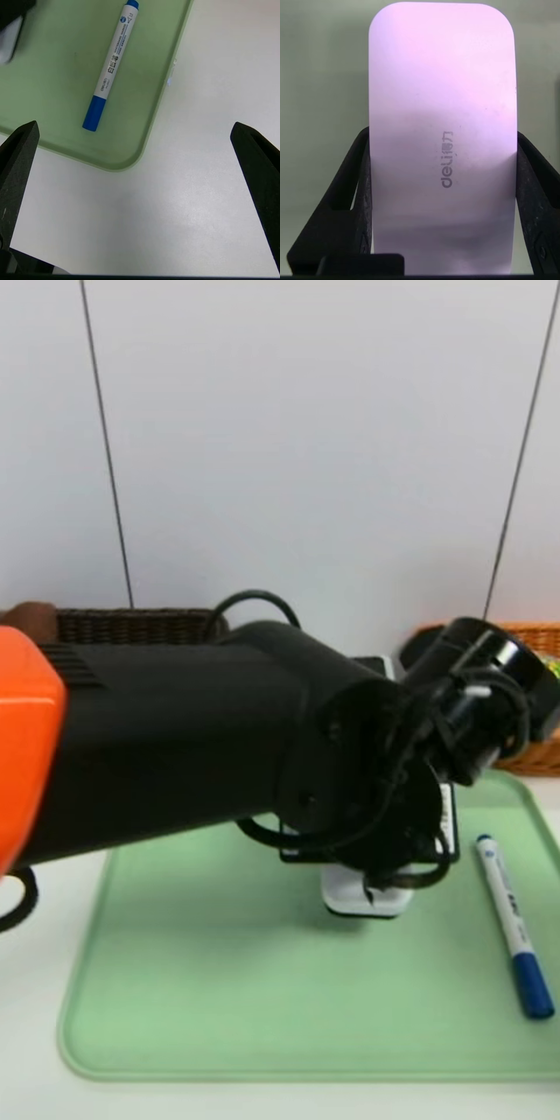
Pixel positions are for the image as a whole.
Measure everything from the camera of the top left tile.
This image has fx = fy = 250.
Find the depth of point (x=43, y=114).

29.1 cm

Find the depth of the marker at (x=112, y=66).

27.0 cm

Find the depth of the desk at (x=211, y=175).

29.0 cm

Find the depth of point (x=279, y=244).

8.4 cm

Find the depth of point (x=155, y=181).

29.3 cm

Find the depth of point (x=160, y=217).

29.5 cm

